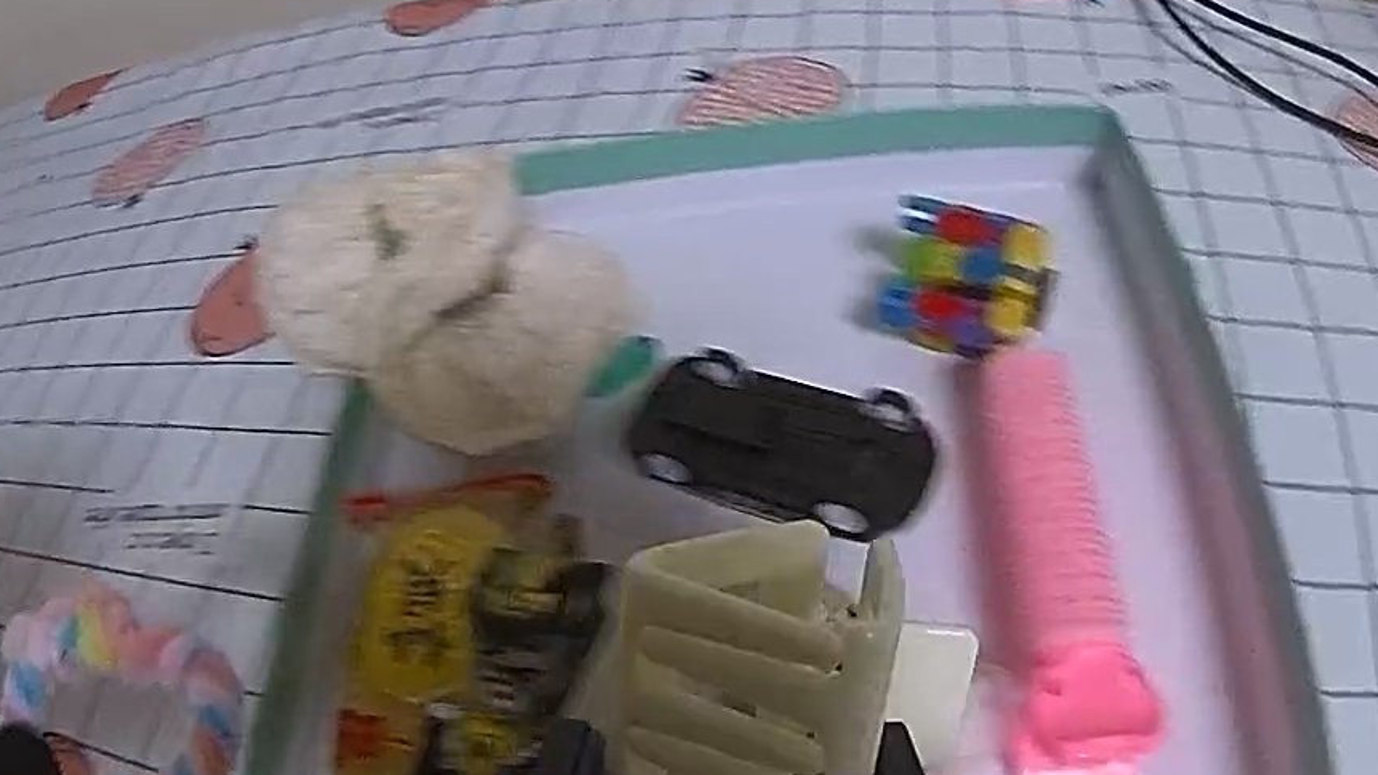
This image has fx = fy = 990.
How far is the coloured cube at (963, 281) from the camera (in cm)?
26.2
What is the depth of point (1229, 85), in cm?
32.5
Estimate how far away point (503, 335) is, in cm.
25.3
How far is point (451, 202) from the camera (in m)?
0.259
